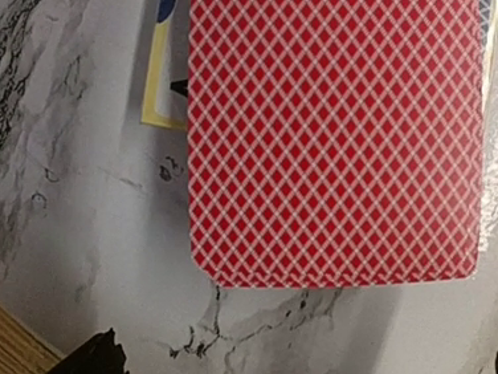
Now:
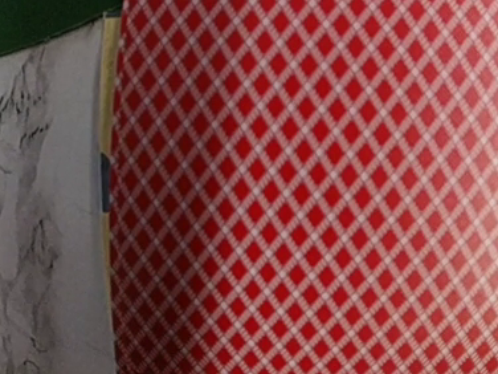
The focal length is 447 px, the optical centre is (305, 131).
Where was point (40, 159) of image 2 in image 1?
[87, 7]
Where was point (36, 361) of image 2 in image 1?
[45, 193]
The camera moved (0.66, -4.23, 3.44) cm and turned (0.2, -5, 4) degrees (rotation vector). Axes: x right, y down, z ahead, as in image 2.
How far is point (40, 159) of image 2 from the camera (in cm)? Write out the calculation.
Match in image 1: (87, 7)
Lens distortion: too large to triangulate
Depth: about 10.2 cm
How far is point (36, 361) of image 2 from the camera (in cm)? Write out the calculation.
Match in image 1: (45, 193)
Lens distortion: too large to triangulate
Depth: about 10.6 cm
